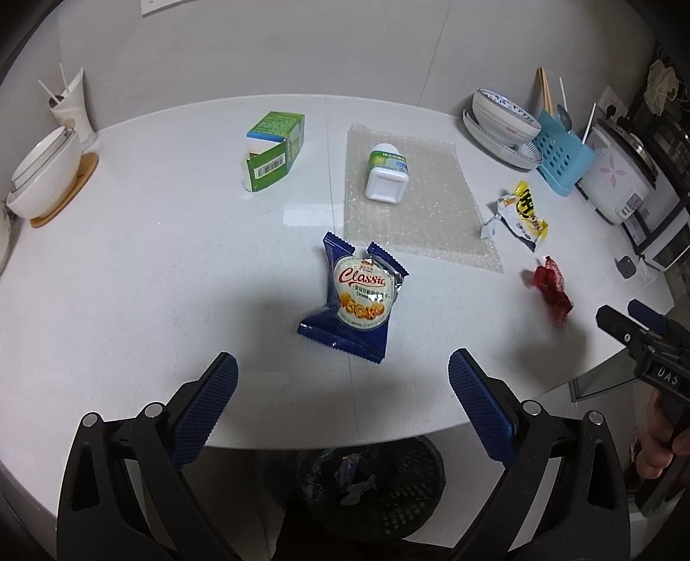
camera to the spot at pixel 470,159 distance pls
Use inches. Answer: approximately 14.9 inches
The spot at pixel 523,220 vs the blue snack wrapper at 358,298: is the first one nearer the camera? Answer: no
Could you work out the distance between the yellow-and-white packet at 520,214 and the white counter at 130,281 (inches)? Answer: approximately 19.1 inches
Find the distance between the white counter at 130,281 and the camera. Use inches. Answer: approximately 7.8 inches
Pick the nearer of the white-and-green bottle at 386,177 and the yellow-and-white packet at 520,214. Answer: the white-and-green bottle
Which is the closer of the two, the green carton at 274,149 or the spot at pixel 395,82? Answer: the green carton at 274,149
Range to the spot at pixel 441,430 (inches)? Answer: approximately 7.0 inches
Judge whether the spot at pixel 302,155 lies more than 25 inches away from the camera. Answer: no
